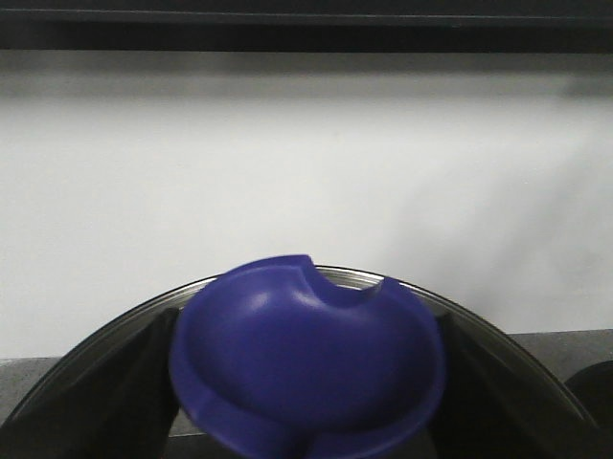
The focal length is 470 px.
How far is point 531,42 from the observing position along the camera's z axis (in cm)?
31.2

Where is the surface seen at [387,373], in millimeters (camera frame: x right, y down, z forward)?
(18, 36, 105)

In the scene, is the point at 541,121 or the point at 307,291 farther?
the point at 541,121

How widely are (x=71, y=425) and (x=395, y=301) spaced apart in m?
0.073

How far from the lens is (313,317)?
0.116 metres

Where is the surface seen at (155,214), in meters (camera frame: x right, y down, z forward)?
(-0.131, 0.004, 0.411)

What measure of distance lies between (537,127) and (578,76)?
49mm

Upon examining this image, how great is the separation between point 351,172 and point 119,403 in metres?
0.340

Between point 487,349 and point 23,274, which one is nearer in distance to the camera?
point 487,349

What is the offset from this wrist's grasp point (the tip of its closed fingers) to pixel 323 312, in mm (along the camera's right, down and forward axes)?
(4, -8, 1)

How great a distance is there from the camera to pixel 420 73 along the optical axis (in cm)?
37.6

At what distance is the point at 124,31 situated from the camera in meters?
0.281

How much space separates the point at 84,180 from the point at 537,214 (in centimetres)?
40.5

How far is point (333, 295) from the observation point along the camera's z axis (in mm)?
120

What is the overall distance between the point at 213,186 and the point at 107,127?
0.306 feet

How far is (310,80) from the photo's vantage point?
0.371 metres

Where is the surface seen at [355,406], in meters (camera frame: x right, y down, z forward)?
(0.010, 0.041, 0.100)

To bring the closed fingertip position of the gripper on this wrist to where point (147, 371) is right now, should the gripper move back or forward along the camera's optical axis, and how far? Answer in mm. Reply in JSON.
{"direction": "back", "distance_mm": 20}

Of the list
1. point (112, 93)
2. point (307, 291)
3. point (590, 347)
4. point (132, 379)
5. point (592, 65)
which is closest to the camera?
point (132, 379)

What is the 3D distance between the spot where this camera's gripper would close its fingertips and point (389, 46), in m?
0.238

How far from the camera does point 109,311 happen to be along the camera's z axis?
1.495 ft

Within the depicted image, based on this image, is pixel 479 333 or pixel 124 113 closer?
pixel 479 333

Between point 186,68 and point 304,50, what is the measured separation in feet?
0.349

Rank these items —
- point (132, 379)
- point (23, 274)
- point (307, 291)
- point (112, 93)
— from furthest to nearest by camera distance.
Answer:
point (23, 274) → point (112, 93) → point (307, 291) → point (132, 379)

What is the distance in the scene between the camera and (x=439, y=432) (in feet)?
0.363

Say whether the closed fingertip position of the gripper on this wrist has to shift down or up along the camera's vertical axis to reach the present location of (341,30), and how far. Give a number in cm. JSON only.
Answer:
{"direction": "up", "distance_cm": 14.4}

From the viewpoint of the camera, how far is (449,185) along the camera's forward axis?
0.425 m
